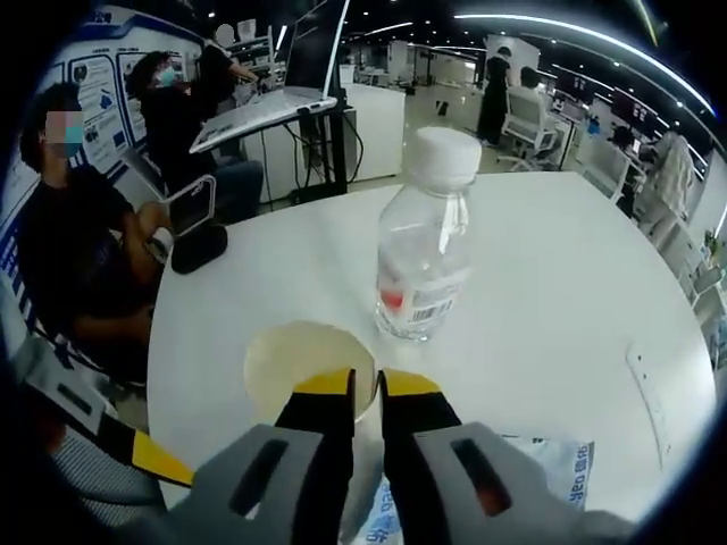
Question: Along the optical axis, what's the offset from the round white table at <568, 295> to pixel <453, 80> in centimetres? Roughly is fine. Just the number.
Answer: 311

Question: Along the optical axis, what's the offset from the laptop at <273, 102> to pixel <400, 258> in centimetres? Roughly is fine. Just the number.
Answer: -26

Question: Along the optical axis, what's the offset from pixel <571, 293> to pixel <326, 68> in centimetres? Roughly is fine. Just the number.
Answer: 5

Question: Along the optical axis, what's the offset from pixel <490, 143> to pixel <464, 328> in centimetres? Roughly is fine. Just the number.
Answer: -240

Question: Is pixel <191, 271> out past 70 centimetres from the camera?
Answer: No.

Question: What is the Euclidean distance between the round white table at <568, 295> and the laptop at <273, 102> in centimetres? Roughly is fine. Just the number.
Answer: 62

